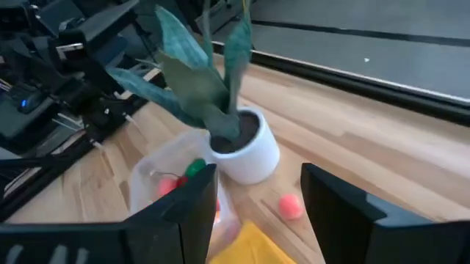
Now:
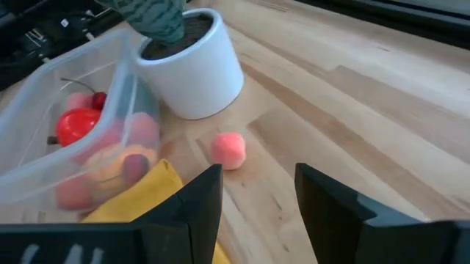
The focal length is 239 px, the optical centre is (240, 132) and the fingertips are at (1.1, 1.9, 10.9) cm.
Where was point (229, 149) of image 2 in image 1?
[292, 206]
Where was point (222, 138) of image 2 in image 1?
[286, 199]
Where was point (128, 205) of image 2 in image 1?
[233, 256]
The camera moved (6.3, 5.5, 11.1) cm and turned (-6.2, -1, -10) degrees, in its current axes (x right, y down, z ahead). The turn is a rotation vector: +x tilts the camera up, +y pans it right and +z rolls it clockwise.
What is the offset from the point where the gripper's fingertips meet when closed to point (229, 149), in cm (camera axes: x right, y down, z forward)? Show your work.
Same point in image 1: (292, 206)
Lens distortion: small
Without the rotation = (292, 206) rotated by (6.2, 1, 10) degrees = (284, 187)
Shift in x = 284 − 229 = 55 px
Pixels from centre = 284 − 240 = 44 px
Depth = (focal length × move right − pixels from centre × move ahead) ÷ shift = (239 × 6.3 − 44 × 11.1) ÷ 55 = (1505.7 − 488.4) ÷ 55 = 1017.3 ÷ 55 = 18.5 cm
Right of the camera = (x − centre x) × depth ÷ focal length = (229 − 240) × 18.5 ÷ 239 = -0.9 cm
Down from the camera = (y − centre y) × depth ÷ focal length = (149 − 132) × 18.5 ÷ 239 = 1.3 cm
Offset = (right, down, depth) − fingertips = (-0.9, 1.3, 18.5) − (1.1, 1.9, 10.9) = (-2.0, -0.6, 7.6) cm
Between the fingers? no
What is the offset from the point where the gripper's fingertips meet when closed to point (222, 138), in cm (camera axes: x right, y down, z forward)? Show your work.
Same point in image 1: (286, 199)
Lens distortion: small
Without the rotation = (286, 199) rotated by (6.2, 1, 10) degrees = (279, 179)
Shift in x = 279 − 222 = 57 px
Pixels from centre = 279 − 240 = 39 px
Depth = (focal length × move right − pixels from centre × move ahead) ÷ shift = (239 × 6.3 − 39 × 11.1) ÷ 57 = (1505.7 − 432.9) ÷ 57 = 1072.8 ÷ 57 = 18.8 cm
Right of the camera = (x − centre x) × depth ÷ focal length = (222 − 240) × 18.8 ÷ 239 = -1.4 cm
Down from the camera = (y − centre y) × depth ÷ focal length = (138 − 132) × 18.8 ÷ 239 = 0.5 cm
Offset = (right, down, depth) − fingertips = (-1.4, 0.5, 18.8) − (1.1, 1.9, 10.9) = (-2.5, -1.4, 7.9) cm
Between the fingers? no
